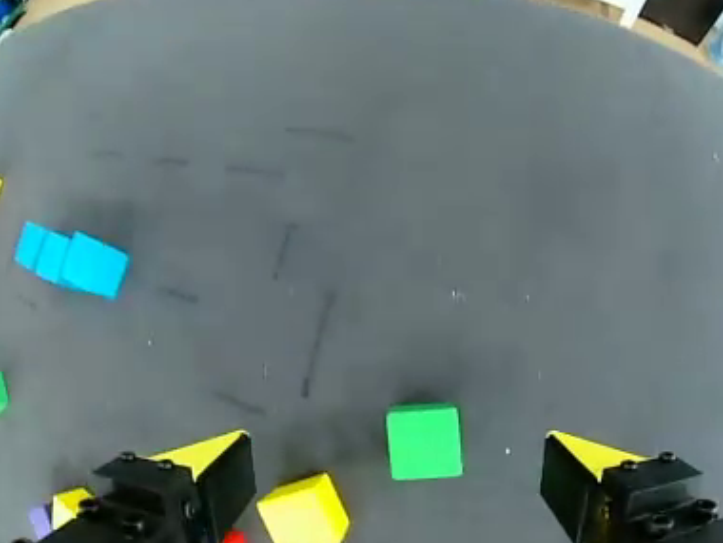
If the yellow cube at pixel <305, 515> were moved slightly rightward in the frame, would it get farther from the green cube at pixel <423, 433> in the image?
no
Which of the two gets the larger horizontal pixel coordinate, the green cube at pixel <423, 433> or the yellow cube at pixel <305, 515>?
the green cube
